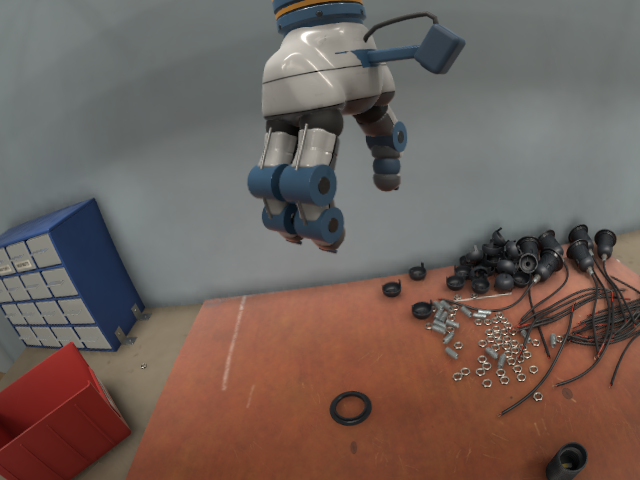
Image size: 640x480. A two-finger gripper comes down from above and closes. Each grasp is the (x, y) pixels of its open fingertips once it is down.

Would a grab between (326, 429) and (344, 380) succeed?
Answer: No

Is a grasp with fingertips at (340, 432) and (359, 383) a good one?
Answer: Yes

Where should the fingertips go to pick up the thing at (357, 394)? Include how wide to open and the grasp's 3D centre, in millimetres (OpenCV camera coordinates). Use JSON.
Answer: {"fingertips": [[325, 412], [375, 401]], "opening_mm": 69, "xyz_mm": [40, 223, 400]}

